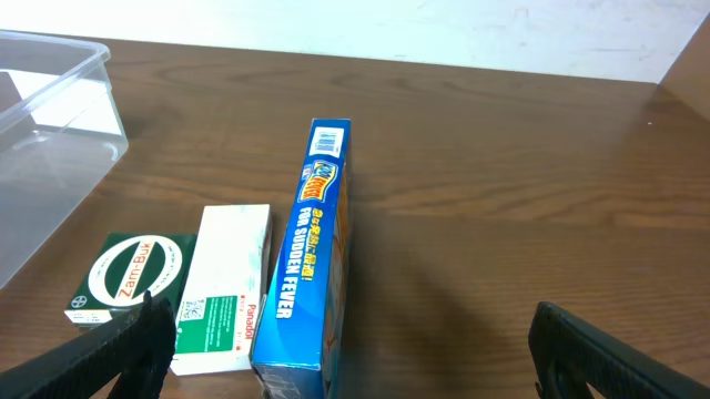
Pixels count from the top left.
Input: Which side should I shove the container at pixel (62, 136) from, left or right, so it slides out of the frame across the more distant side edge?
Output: left
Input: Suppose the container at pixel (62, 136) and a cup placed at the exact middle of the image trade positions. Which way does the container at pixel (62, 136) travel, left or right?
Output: right
